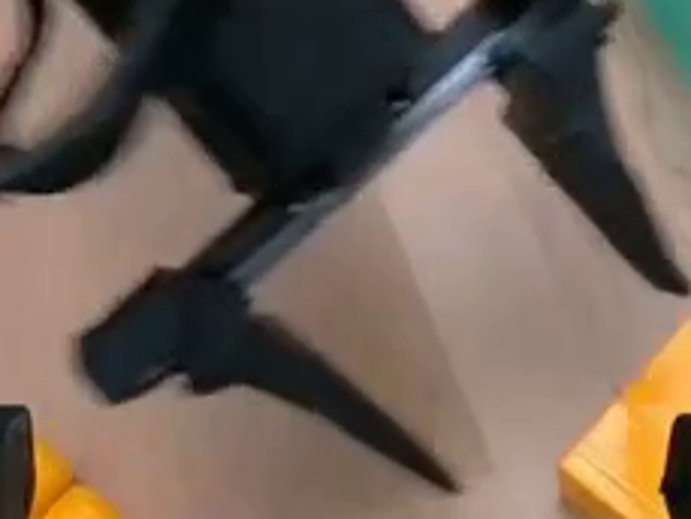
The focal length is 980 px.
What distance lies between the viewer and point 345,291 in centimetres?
37.0

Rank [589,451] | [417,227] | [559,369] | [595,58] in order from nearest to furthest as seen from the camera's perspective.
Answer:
1. [595,58]
2. [589,451]
3. [559,369]
4. [417,227]

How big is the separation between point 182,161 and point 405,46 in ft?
0.736

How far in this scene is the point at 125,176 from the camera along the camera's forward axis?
0.418m

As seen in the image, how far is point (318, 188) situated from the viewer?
0.248m

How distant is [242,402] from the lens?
35.6cm

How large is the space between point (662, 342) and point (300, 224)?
0.146 m

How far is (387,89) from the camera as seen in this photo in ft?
0.680

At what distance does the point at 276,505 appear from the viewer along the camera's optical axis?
335 mm

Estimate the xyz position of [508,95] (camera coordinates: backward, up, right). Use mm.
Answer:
(-261, 43, 42)

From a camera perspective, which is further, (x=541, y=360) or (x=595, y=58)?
(x=541, y=360)

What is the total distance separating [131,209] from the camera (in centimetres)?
40.9

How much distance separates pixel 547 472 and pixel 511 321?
5.5 centimetres

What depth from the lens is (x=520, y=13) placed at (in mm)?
249

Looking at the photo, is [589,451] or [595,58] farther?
[589,451]

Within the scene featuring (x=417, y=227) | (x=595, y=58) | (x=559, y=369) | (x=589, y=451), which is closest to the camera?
(x=595, y=58)

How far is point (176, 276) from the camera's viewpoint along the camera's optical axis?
255 mm

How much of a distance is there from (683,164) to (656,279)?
0.350 feet

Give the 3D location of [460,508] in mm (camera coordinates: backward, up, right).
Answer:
(-323, -82, 37)

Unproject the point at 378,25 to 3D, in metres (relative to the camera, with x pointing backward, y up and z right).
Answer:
(-0.204, 0.049, 0.006)

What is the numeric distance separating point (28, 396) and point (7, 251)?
7.2 centimetres

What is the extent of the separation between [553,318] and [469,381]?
37mm

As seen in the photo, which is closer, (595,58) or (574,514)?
(595,58)
